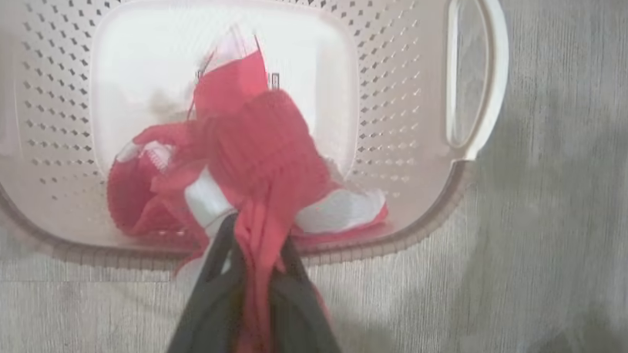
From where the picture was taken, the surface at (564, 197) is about 0.533m away.
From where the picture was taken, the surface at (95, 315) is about 0.344m away.
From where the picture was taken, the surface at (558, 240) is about 0.531m away.
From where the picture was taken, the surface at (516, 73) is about 0.505m away.
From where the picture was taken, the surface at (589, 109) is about 0.542m away.
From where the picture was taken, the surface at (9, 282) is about 0.319m away.
